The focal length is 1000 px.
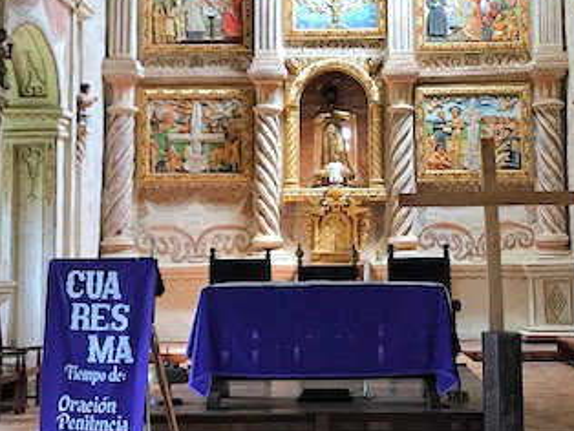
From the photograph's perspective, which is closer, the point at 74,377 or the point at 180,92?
the point at 74,377

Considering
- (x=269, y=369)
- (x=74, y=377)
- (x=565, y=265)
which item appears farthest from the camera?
(x=565, y=265)

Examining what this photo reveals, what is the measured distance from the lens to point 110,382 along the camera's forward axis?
428 centimetres

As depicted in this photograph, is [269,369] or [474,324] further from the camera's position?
[474,324]

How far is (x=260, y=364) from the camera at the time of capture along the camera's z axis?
6.70 meters

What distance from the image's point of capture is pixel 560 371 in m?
10.7

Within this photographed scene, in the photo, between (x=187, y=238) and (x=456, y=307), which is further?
(x=187, y=238)

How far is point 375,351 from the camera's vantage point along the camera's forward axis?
6.62 m

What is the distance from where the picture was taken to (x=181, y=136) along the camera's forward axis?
1298 centimetres

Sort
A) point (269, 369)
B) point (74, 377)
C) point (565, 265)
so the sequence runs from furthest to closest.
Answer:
point (565, 265)
point (269, 369)
point (74, 377)

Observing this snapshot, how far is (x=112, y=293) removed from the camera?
14.1ft

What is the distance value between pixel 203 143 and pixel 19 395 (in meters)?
5.40

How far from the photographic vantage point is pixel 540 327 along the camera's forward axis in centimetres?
1229

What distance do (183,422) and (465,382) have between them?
2468 mm

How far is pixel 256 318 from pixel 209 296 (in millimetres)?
351

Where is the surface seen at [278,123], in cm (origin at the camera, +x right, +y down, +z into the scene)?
(-10, -118, 1274)

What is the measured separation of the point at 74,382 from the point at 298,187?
8620mm

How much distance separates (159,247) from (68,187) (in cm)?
188

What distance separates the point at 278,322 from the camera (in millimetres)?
6710

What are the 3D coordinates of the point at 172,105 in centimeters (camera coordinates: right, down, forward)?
(-148, -144, 1297)

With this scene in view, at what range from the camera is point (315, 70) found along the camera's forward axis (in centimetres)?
1281

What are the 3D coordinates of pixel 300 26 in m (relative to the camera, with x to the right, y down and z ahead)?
(0.18, -2.49, 12.98)

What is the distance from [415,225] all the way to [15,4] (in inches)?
224
